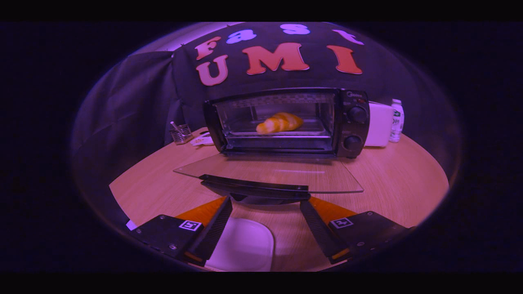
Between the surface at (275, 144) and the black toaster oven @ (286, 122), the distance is 7.3 centimetres.
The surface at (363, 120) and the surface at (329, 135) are 9.6 centimetres apart.
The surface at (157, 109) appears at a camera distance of 70.9 centimetres.
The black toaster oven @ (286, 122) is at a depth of 29.1 centimetres.
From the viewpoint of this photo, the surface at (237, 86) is 72.8 centimetres away.
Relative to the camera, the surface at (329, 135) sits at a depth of 27.3 centimetres.
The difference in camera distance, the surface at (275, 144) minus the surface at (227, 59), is -28.6 centimetres.
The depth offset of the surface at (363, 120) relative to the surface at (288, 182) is -7.4 centimetres.
